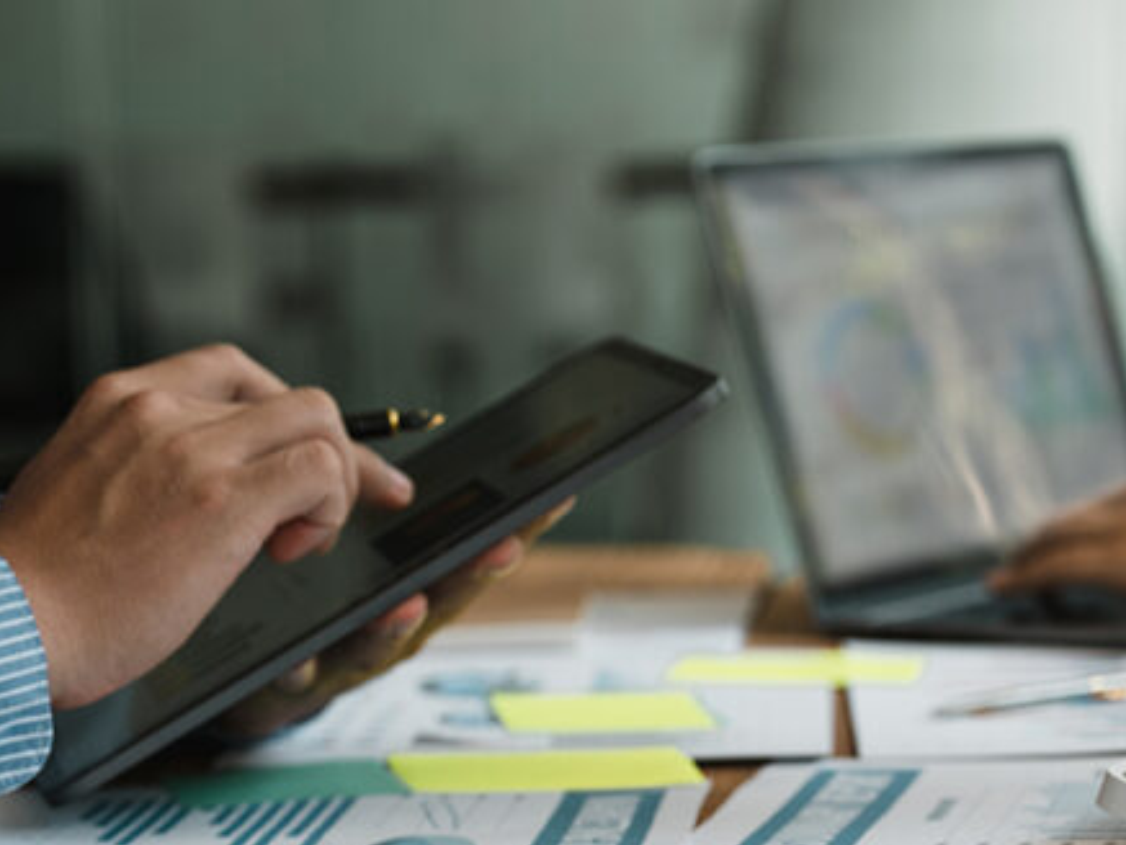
Can you estimate how far the black tablet at column 392, row 547 is from the laptop at column 936, row 379? [cm] No need to be exact.
Answer:
41 cm
From the camera's point of view, which is nearer: the black tablet at column 392, row 547 or the laptop at column 936, row 379?
Answer:
The black tablet
Estimate how far from the lens pixel column 68, row 493 is. [cm] No need to be exact.
Answer:
78 cm
300 cm — is pixel column 998, row 305 closer than that to the camera? Yes or no?
Answer:
Yes
